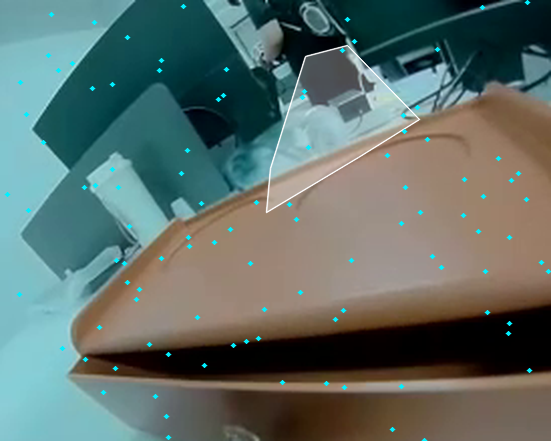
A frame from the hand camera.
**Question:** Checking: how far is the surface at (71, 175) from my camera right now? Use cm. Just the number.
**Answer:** 67.2

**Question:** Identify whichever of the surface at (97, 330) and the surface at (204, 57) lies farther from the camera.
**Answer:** surface at (204, 57)

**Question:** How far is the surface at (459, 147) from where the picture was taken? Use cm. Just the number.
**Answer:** 12.2

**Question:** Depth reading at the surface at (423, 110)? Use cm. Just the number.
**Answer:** 47.4

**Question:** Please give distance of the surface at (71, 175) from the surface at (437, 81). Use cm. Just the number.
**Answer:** 88.2

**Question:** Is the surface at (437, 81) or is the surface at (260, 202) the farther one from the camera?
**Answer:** surface at (437, 81)

